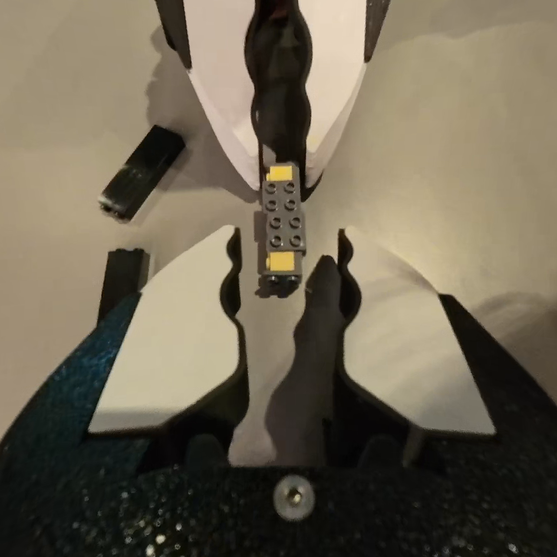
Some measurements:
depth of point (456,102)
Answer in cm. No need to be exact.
Approx. 18 cm.

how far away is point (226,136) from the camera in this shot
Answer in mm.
Approx. 143 mm.

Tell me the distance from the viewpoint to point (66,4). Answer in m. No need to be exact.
Approx. 0.21 m.

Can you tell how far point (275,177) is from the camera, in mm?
Approx. 149 mm.

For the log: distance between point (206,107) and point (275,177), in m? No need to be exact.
Approx. 0.04 m.

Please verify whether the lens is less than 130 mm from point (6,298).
No.

